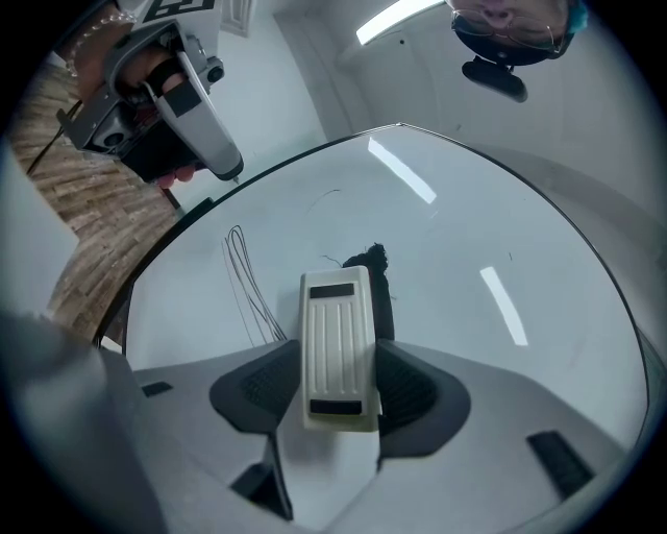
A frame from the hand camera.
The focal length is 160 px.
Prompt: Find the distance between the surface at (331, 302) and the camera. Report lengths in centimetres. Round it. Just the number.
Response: 8

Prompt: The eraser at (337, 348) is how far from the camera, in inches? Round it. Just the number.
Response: 3

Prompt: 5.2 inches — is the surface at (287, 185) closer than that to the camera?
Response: no

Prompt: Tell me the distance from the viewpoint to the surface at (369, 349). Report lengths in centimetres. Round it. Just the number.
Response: 7

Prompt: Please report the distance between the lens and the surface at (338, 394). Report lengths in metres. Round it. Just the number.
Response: 0.06

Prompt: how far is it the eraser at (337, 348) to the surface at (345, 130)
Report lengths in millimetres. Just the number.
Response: 2964

